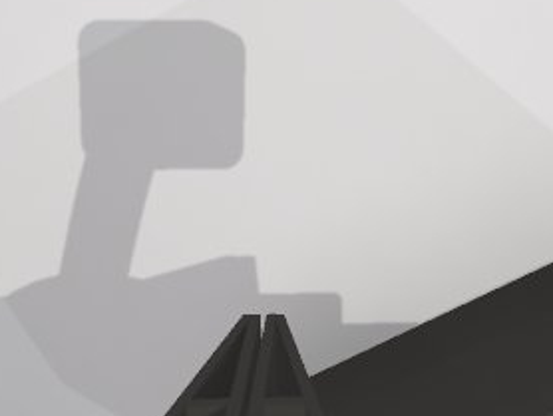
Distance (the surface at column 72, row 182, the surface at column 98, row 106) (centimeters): 2.0
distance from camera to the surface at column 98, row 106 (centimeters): 16.0
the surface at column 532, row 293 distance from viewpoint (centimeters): 15.7
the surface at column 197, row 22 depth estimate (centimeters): 15.2
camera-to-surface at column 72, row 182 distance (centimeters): 16.6
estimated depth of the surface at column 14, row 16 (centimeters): 15.5
